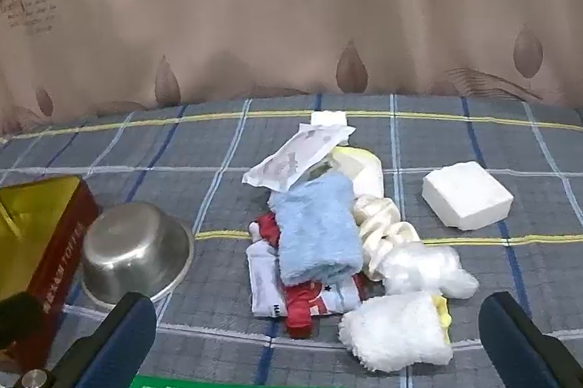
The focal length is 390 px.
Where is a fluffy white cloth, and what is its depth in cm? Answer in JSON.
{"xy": [391, 333], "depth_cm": 23.7}
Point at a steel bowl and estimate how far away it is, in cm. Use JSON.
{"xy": [137, 248], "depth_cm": 31.2}
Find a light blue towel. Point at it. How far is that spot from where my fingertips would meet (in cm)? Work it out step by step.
Where the fingertips would meet: at (321, 288), depth ≈ 12.9 cm
Light blue towel: at (318, 234), depth ≈ 28.7 cm
Forward = object depth - fingertip depth = 28.7 - 12.9 = 15.8 cm
Right of the fingertips ≈ -0.1 cm
Down from the fingertips ≈ 0.2 cm
Distance = sqrt(forward^2 + right^2 + down^2) = sqrt(15.8^2 + (-0.1)^2 + 0.2^2) = 15.8 cm
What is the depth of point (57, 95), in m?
0.578
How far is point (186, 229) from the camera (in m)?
0.384
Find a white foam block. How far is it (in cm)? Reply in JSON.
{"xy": [464, 195], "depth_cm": 35.6}
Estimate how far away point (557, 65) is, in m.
0.489
